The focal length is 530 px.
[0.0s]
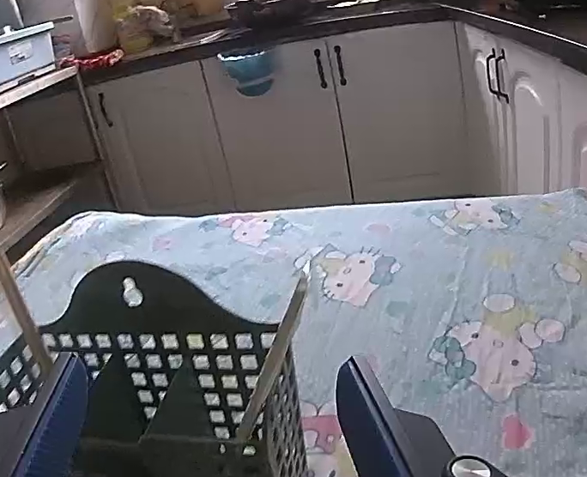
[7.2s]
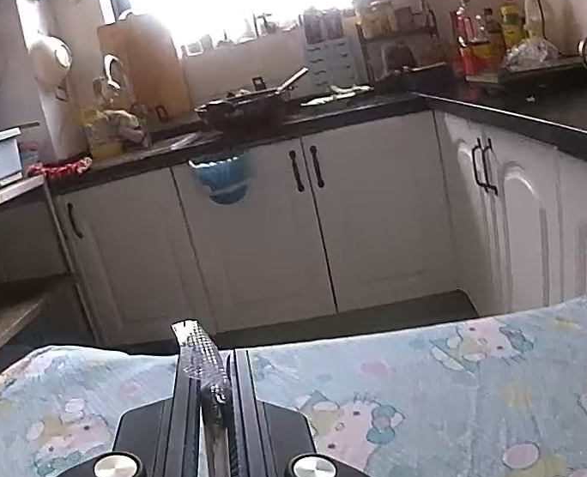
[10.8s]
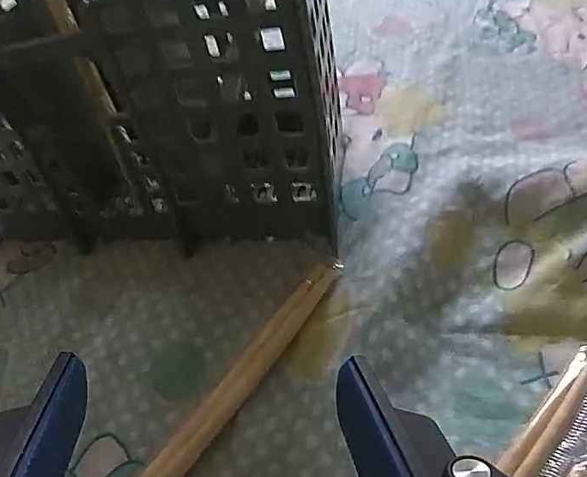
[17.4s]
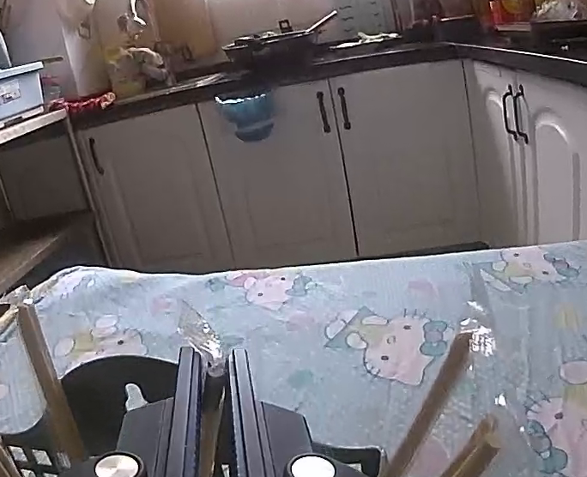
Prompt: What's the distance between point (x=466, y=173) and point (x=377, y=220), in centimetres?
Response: 32.4 cm.

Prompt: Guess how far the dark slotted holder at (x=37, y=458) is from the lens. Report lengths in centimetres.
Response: 20.4 cm.

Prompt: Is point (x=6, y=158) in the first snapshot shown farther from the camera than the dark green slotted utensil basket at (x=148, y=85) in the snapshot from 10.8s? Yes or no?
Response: Yes.

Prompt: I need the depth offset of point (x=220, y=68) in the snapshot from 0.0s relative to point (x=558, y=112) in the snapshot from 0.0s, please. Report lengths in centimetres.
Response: 82.6 cm.

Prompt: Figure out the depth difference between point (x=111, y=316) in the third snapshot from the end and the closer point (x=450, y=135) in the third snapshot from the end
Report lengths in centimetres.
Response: 34.6 cm.

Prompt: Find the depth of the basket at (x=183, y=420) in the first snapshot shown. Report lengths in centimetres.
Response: 27.2 cm.

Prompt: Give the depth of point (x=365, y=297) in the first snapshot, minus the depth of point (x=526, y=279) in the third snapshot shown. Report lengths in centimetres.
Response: 32.6 cm.

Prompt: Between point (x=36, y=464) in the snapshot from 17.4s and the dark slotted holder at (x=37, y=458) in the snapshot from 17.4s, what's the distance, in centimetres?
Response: 0.3 cm.

